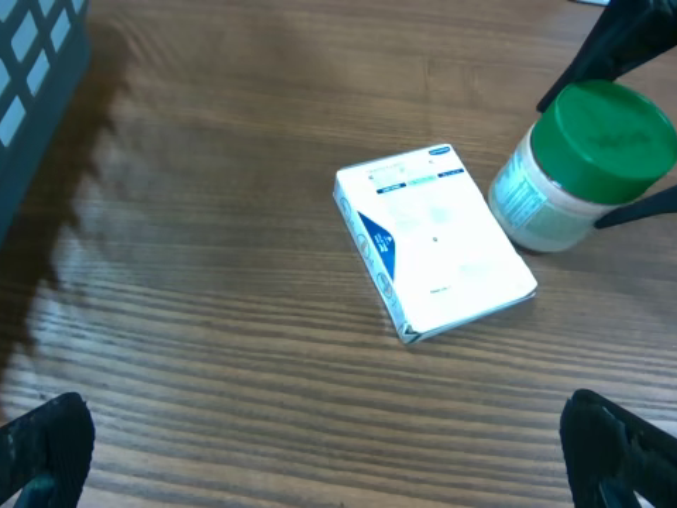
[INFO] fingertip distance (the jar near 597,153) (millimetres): 197
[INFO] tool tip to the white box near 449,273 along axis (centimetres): 14.9
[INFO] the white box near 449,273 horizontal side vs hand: right
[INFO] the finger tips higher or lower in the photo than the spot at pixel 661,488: higher
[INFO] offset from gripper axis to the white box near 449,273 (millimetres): right: 65 / down: 46
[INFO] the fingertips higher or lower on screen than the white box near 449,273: lower
